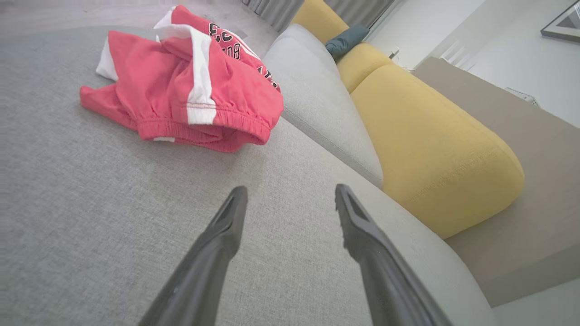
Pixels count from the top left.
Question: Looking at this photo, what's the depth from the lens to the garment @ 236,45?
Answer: It's 0.30 meters away.

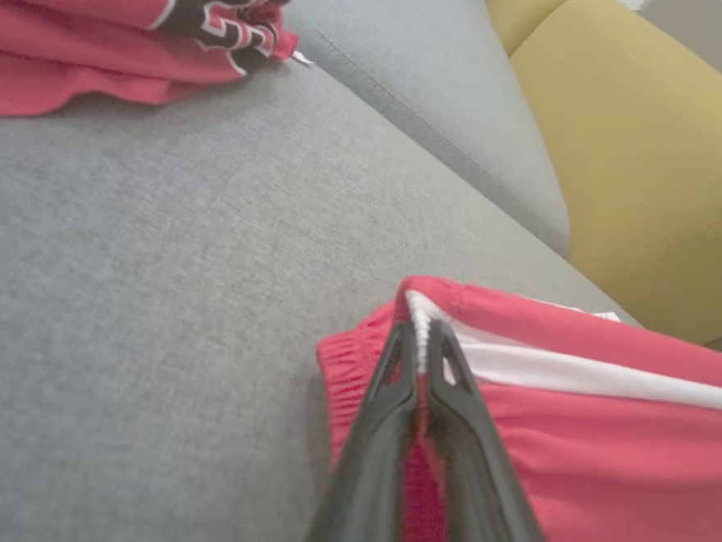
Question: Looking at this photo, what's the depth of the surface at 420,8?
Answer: It's 0.72 meters away.

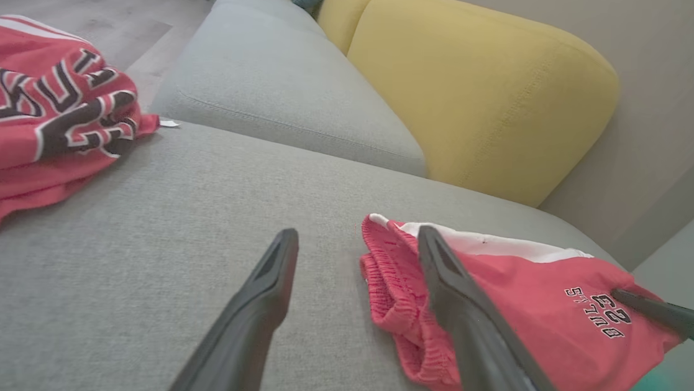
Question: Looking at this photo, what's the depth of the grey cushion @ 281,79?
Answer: It's 0.64 meters away.

